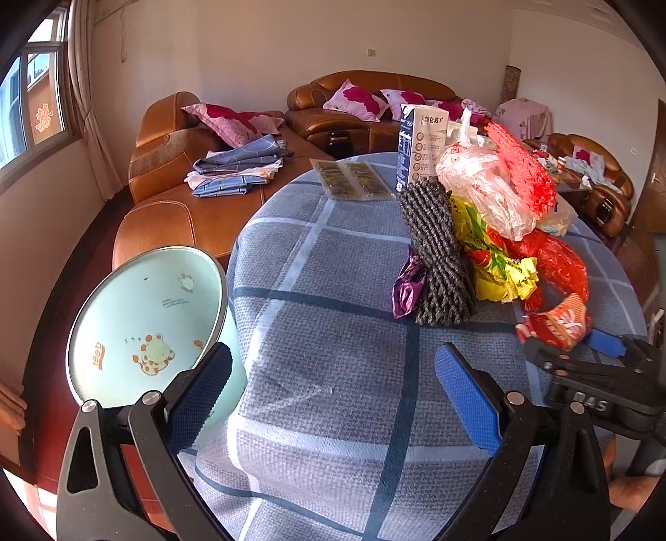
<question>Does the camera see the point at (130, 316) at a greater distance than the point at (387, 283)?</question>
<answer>yes</answer>
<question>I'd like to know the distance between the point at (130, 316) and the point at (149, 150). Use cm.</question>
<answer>106.8</answer>
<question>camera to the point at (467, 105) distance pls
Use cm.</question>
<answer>210.1</answer>
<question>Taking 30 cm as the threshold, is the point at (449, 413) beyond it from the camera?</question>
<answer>no</answer>
